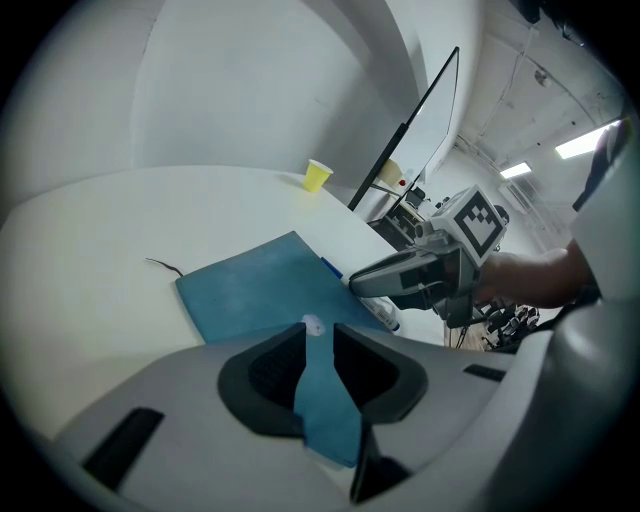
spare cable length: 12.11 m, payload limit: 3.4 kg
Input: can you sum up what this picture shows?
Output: A wide-angle gripper view of a white table with a flat blue-green item and a small cup on it, with a second hand-held gripper at the right and a room with ceiling lights behind.
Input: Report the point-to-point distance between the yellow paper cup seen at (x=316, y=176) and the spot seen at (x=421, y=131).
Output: 81.7cm
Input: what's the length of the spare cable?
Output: 12.11 m
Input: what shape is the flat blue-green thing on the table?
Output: It looks roughly rectangular, with straight edges.
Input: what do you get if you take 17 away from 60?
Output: Taking 17 away from 60 leaves 43.
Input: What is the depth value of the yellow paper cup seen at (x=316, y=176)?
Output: 37.9cm
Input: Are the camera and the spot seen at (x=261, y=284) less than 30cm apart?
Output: Yes
